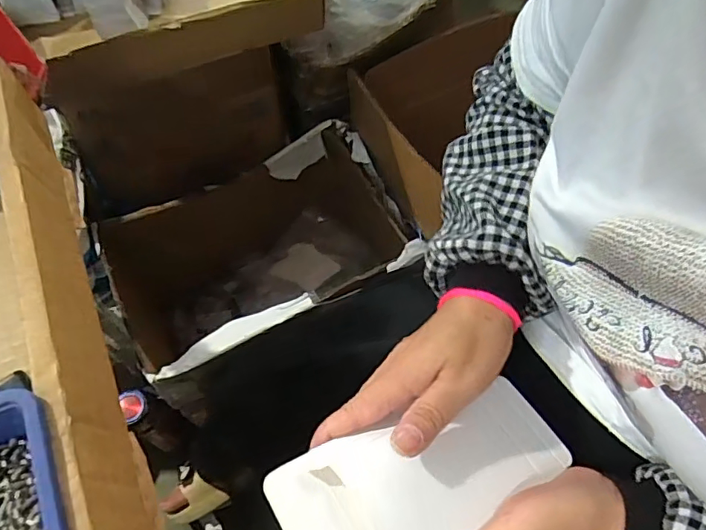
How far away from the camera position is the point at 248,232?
934 mm

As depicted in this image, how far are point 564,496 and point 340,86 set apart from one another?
70.3cm

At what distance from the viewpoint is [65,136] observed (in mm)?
713

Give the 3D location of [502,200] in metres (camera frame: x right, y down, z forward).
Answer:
(0.095, -0.041, 0.327)

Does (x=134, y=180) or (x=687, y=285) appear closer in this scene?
(x=687, y=285)

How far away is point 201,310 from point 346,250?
0.350 metres

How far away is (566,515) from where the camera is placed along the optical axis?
0.839 feet

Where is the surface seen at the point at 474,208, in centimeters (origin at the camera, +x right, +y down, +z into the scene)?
(7.5, -3.5, 32.0)

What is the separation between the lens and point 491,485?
0.938 ft

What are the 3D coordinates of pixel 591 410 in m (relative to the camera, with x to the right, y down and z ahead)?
(0.152, 0.093, 0.329)

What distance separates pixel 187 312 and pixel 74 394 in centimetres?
84.9

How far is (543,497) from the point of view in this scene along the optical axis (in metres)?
0.264

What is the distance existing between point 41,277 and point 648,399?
0.958 ft

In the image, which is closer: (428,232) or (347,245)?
(428,232)

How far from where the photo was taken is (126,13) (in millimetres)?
623

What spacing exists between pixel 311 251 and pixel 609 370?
67.9cm

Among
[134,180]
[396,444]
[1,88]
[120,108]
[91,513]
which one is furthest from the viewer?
[134,180]

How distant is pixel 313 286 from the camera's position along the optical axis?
96.6cm

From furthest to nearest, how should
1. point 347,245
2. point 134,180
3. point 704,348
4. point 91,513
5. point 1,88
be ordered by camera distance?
point 347,245
point 134,180
point 1,88
point 704,348
point 91,513

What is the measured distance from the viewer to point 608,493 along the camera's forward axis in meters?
0.270

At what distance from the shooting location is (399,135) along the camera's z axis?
694 mm

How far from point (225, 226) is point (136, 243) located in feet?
0.475

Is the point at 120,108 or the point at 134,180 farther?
the point at 134,180
